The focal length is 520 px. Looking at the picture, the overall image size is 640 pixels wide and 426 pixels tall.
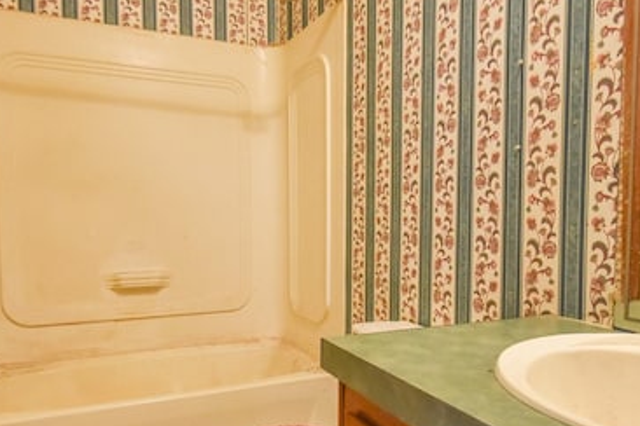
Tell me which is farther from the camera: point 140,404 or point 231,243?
point 231,243

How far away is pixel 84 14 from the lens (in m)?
2.40

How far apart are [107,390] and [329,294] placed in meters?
1.06

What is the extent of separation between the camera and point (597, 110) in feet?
3.36

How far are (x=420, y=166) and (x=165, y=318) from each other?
4.97 ft

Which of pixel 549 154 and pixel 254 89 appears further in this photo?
pixel 254 89

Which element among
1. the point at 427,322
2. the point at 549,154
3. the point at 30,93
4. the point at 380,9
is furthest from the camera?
the point at 30,93

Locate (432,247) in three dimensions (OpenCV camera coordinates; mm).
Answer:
(319, 100, 1463)

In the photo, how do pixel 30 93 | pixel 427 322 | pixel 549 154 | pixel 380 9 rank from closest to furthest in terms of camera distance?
pixel 549 154 → pixel 427 322 → pixel 380 9 → pixel 30 93

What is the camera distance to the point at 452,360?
74 cm

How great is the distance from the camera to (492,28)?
4.19 feet

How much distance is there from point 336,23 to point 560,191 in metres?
1.24

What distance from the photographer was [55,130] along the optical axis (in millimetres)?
2286

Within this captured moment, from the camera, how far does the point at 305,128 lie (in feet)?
7.80

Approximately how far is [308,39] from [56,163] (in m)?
1.21

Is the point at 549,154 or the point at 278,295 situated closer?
the point at 549,154

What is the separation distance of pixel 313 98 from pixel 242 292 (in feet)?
3.30

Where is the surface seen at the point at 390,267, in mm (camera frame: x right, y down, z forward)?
(229, 182, 1668)

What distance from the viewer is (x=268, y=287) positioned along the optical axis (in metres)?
2.63

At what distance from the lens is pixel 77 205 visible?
7.56 feet

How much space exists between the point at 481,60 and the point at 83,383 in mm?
1986

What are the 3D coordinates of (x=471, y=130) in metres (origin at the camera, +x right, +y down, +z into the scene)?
(0.38, -0.20, 1.33)

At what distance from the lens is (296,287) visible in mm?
2457
